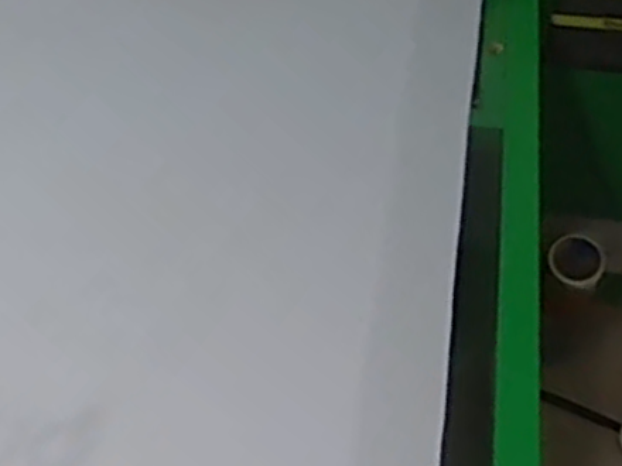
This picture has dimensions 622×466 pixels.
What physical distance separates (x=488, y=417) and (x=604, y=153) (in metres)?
1.102

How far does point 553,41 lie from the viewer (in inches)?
52.35

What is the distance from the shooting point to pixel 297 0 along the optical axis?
4.071ft

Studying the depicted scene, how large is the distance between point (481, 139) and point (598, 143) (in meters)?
0.898

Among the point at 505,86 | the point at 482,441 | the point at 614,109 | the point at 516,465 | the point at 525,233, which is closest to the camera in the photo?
the point at 516,465

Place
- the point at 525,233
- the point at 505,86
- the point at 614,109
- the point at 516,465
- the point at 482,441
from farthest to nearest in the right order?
1. the point at 614,109
2. the point at 505,86
3. the point at 525,233
4. the point at 482,441
5. the point at 516,465

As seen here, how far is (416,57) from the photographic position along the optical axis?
45.42 inches

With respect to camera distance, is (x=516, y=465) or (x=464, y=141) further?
(x=464, y=141)

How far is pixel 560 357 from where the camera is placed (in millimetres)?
1727

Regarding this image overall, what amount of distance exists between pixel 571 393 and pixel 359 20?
86.6 cm

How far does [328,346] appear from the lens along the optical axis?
1.045m

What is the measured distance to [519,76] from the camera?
1.121 meters

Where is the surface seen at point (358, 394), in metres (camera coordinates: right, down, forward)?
(0.050, 0.164, 0.985)

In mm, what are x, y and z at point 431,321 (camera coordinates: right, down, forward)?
(124, 89, 972)

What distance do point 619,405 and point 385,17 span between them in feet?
3.105

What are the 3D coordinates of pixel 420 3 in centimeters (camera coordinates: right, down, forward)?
(13.8, -28.8, 116.6)

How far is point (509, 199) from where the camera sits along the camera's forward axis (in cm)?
100.8

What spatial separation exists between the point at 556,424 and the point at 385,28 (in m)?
0.822

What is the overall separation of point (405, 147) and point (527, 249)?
0.709ft

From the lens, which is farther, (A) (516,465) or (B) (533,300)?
(B) (533,300)

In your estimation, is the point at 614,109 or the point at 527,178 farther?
the point at 614,109

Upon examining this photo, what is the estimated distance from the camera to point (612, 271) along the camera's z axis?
1.757m

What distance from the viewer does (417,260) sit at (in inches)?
40.36
